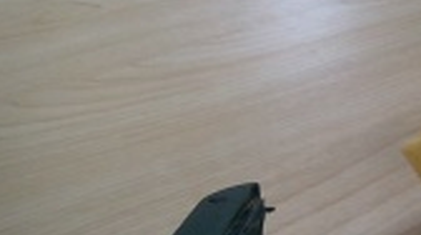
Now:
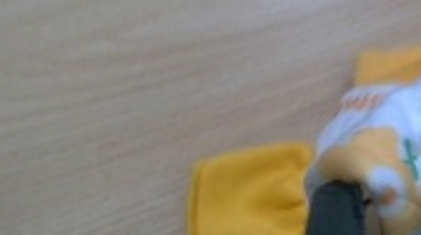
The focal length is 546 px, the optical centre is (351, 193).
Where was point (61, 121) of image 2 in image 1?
[97, 118]
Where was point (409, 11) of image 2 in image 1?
[358, 47]
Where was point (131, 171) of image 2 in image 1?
[147, 152]
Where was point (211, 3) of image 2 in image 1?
[209, 42]
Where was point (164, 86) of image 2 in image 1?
[172, 96]
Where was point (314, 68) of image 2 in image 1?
[284, 86]
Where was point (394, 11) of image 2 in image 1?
[347, 47]
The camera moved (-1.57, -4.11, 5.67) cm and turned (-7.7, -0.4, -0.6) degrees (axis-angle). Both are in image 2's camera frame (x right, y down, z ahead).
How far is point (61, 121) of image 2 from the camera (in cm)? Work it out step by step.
Match in image 1: (97, 118)
Lens distortion: small
Corrected for the turn = (97, 118) rotated by (7.7, 0.4, 0.6) degrees = (96, 39)
Shift in y = 39 - 121 = -82 px
Pixels from centre = 39 - 193 = -154 px
Depth = (focal length · move down - pixels from centre · move ahead) / shift = (546 · (-4.11) - (-154) · 5.67) / (-82) = (-2244.06 - (-873.18)) / (-82) = -1370.88 / (-82) = 16.7 cm
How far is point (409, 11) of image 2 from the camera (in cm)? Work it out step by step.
Match in image 1: (358, 47)
Lens distortion: small
Corrected for the turn = (358, 47) rotated by (7.7, 0.4, 0.6) degrees = (364, -35)
Shift in y = -35 - 11 = -46 px
Pixels from centre = -35 - 193 = -228 px
Depth = (focal length · move down - pixels from centre · move ahead) / shift = (546 · (-4.11) - (-228) · 5.67) / (-46) = (-2244.06 - (-1292.76)) / (-46) = -951.3 / (-46) = 20.7 cm
